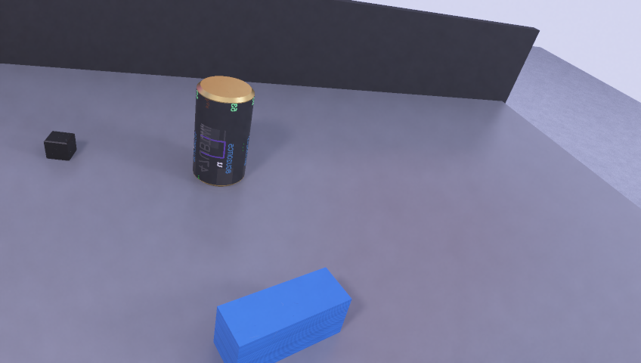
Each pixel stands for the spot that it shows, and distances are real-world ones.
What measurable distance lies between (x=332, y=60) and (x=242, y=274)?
531 mm

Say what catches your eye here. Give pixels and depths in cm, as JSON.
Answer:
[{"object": "block", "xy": [280, 319], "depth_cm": 35.3}, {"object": "can", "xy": [221, 130], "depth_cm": 50.4}]

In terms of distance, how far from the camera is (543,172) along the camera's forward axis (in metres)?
0.771

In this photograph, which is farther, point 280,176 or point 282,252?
point 280,176

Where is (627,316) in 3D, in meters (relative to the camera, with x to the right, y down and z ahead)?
(0.353, 0.155, 0.509)

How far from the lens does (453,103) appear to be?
0.951 m

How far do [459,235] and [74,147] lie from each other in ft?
1.630

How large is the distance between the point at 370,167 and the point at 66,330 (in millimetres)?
439

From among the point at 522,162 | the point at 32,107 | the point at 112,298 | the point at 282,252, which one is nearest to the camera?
the point at 112,298

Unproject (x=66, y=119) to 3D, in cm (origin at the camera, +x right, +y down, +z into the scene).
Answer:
(-34.8, -8.6, 60.8)

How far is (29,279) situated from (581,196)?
765 millimetres

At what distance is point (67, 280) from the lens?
1.305ft

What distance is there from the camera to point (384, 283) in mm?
474

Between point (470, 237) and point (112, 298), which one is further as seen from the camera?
point (470, 237)

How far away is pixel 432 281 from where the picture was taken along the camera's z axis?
49.1cm

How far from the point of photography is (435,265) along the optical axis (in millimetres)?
514

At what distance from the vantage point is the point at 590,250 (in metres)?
0.603

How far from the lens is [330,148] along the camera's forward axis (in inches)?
27.08
